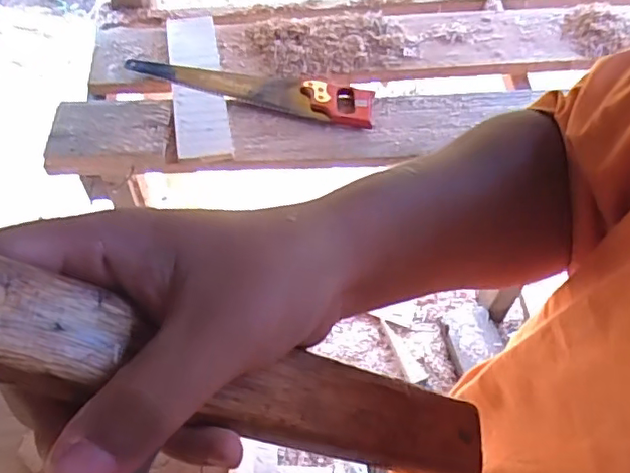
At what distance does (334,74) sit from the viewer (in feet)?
3.643

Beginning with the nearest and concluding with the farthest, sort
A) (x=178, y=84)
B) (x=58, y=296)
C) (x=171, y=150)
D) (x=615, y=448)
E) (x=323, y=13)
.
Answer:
(x=58, y=296) → (x=615, y=448) → (x=171, y=150) → (x=178, y=84) → (x=323, y=13)

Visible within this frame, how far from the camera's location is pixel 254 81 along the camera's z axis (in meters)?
1.093

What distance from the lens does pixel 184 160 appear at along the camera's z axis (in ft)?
3.234

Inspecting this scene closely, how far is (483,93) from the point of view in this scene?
43.85 inches

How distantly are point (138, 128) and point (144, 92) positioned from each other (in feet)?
0.503

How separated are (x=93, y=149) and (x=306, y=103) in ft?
1.244

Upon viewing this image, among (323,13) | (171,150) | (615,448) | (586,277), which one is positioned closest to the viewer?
(615,448)

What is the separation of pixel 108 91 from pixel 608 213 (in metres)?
1.045

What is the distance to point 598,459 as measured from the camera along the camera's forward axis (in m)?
0.231

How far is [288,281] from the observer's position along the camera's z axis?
0.642 feet

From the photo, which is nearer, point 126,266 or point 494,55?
point 126,266

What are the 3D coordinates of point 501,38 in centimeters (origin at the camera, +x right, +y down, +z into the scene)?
(37.2, -39.3, 116.9)

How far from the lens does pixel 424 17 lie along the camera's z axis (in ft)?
3.942

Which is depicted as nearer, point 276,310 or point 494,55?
point 276,310

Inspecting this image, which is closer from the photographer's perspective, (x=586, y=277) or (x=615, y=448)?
(x=615, y=448)

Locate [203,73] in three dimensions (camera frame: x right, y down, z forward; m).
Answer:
(-0.214, -0.311, 1.114)

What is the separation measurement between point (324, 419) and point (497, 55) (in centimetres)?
106.9

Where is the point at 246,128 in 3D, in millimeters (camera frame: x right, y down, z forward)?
(-120, -188, 1013)

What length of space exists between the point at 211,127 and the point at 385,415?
84.8 cm

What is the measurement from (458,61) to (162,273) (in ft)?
3.492

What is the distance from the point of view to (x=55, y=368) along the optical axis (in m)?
0.162

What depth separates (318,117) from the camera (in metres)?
1.032
